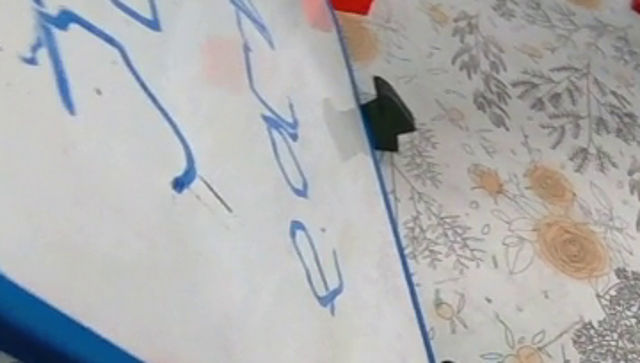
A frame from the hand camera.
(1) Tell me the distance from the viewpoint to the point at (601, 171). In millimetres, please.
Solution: That's 415 mm.
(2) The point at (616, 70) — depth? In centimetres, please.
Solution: It's 49.3 cm away.
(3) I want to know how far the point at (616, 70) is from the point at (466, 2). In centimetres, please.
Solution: Best guess: 10.9 cm.
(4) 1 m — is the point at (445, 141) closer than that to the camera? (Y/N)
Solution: Y
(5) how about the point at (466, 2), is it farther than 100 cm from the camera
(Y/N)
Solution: N
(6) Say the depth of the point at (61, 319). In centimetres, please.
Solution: It's roughly 8.4 cm from the lens.
